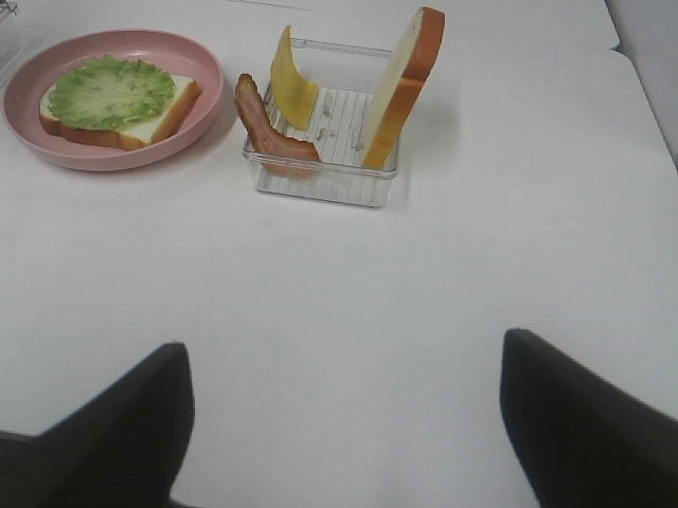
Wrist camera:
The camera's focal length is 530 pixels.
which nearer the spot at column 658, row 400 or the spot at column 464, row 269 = spot at column 658, row 400
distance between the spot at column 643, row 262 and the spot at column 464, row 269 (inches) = 6.0
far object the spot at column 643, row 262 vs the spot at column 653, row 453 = spot at column 643, row 262
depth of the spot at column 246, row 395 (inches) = 14.1
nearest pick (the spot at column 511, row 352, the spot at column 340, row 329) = spot at column 511, row 352
